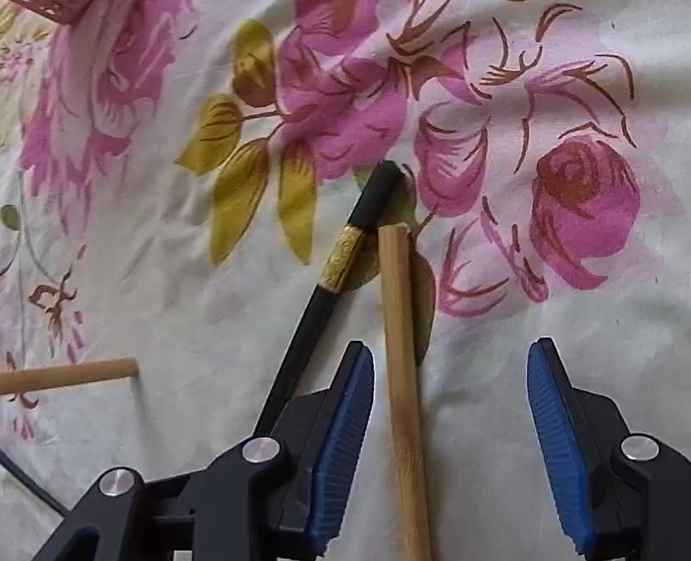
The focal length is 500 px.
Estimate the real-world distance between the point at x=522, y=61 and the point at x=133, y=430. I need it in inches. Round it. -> 8in
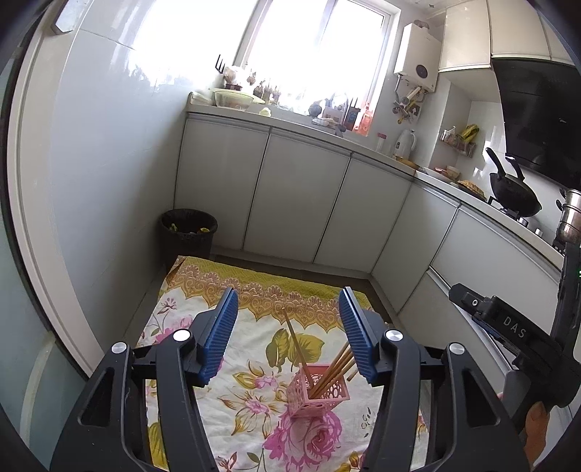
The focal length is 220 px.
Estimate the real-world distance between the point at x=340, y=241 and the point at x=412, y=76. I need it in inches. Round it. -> 53in
